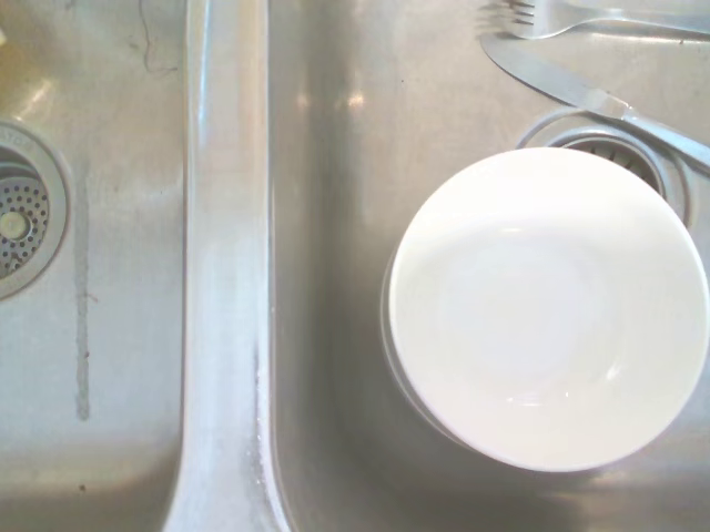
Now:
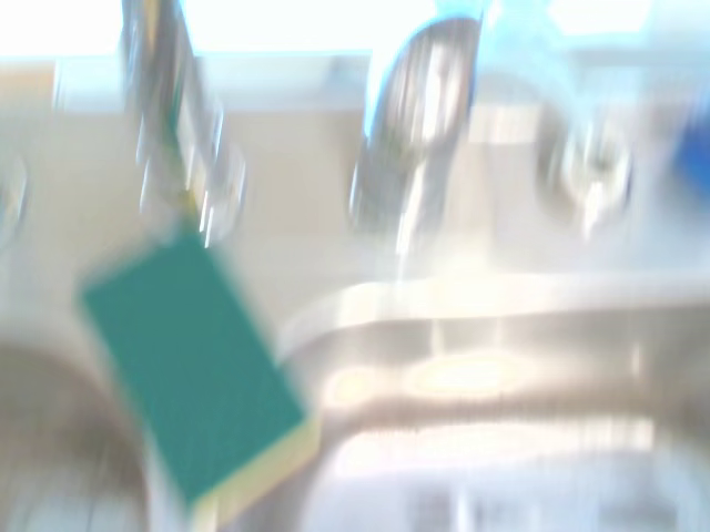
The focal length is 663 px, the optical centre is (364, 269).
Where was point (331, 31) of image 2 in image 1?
out of view
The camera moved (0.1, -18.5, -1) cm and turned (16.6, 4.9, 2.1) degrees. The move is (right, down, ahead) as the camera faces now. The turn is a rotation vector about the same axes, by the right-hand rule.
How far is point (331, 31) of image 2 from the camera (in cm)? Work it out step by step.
Match in image 1: out of view, so can't triangulate
Depth ≈ 47.8 cm
